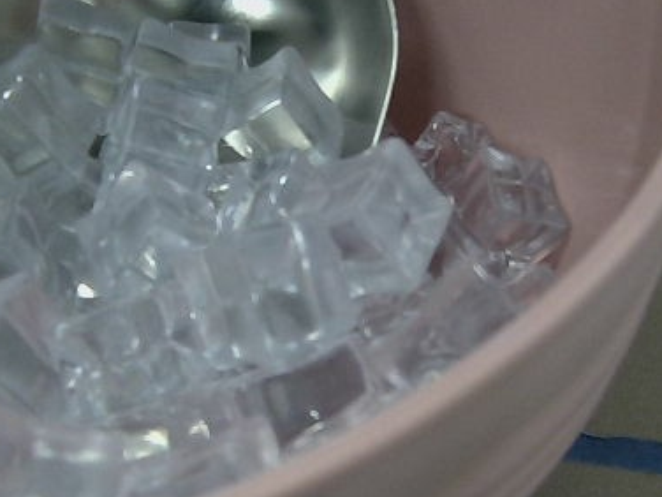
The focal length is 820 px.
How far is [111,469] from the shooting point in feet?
0.45

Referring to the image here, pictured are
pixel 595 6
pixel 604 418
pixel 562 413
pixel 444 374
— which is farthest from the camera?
pixel 604 418

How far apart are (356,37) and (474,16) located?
0.03 meters

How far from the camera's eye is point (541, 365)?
101 mm

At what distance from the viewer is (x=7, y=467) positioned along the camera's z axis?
132mm

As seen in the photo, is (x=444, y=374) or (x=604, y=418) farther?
(x=604, y=418)

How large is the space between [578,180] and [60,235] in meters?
0.12

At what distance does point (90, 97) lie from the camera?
19.8cm

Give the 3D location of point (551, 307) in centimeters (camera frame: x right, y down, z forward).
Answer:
(2.7, 0.7, 9.9)

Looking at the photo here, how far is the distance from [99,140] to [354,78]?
0.212 ft

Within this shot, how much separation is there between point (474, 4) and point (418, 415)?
149 mm

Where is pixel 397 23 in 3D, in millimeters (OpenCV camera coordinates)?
(16, -56, 205)

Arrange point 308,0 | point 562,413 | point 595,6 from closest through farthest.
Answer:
point 562,413
point 595,6
point 308,0

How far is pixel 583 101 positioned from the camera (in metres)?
0.20

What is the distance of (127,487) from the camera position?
133 mm

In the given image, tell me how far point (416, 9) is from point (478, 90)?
0.089ft

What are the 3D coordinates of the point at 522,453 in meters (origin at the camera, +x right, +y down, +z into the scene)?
(0.028, 0.030, 0.118)

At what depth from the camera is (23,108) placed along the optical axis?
189 millimetres

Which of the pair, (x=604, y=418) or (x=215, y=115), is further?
(x=604, y=418)

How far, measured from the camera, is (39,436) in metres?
0.14

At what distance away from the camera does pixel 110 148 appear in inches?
7.46
